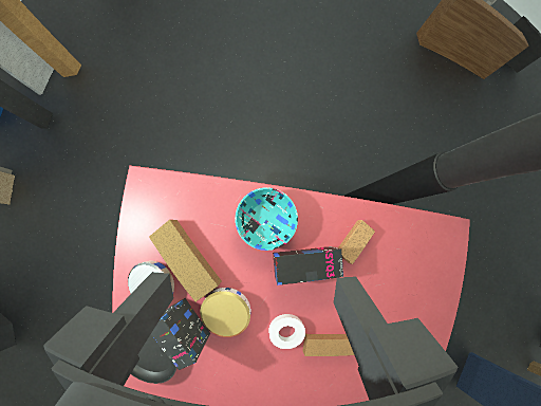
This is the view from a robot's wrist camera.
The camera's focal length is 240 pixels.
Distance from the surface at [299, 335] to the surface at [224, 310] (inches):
5.5
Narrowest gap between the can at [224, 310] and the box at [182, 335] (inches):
0.5
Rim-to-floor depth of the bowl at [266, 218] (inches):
1.3
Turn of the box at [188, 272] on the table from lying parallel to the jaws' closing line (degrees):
52
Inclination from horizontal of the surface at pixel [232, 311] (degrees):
0
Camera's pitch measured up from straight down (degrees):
7
